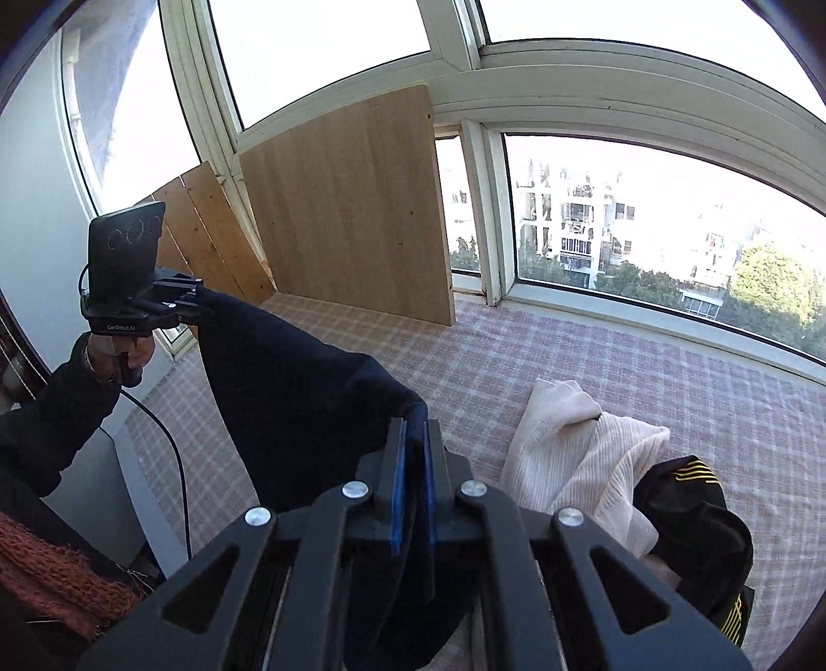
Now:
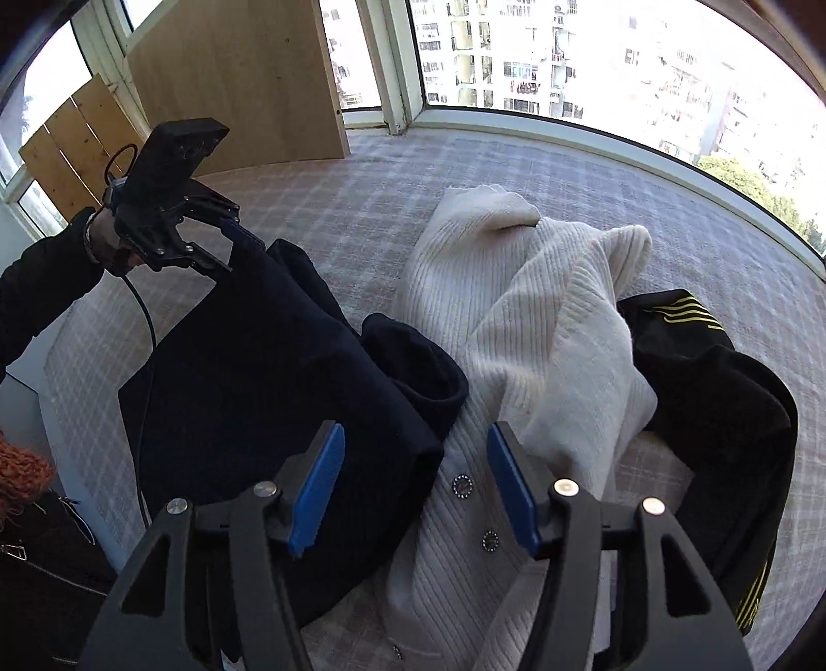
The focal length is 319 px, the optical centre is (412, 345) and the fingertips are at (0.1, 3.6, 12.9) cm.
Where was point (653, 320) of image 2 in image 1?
[667, 480]
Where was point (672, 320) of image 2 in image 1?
[682, 478]
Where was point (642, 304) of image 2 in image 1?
[661, 470]
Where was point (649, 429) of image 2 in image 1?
[653, 553]
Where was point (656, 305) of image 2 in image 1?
[672, 470]
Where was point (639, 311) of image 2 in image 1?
[658, 475]
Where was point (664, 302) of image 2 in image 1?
[678, 466]
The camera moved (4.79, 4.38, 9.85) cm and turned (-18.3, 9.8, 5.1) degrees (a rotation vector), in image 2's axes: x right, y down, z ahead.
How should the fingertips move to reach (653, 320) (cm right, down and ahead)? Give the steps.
Same point in image 1: (667, 480)
Lens distortion: too large to triangulate
Depth ≈ 20.6 cm
Right of the camera ≈ 19.8 cm
Down from the camera ≈ -2.1 cm
From the fingertips = (right, down, depth) − fingertips = (19.8, -2.1, 20.6) − (0.1, 3.6, 12.9) = (19.7, -5.7, 7.7) cm
Between the fingers? no
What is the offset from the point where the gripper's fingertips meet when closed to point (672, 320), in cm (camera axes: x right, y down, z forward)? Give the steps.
Same point in image 1: (682, 478)
Lens distortion: too large to triangulate
Depth ≈ 19.6 cm
Right of the camera ≈ 21.4 cm
Down from the camera ≈ -2.1 cm
From the fingertips = (right, down, depth) − fingertips = (21.4, -2.1, 19.6) − (0.1, 3.6, 12.9) = (21.3, -5.7, 6.7) cm
Between the fingers? no
